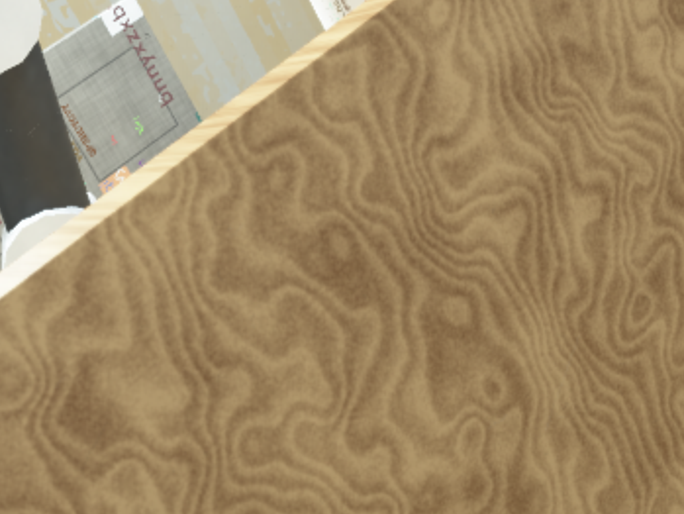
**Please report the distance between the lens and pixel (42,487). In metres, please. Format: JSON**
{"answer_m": 0.385}

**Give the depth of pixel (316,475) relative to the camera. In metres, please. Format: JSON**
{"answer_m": 0.444}

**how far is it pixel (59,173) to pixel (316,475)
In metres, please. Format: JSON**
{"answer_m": 0.852}

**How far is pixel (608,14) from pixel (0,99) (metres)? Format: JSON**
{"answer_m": 0.787}

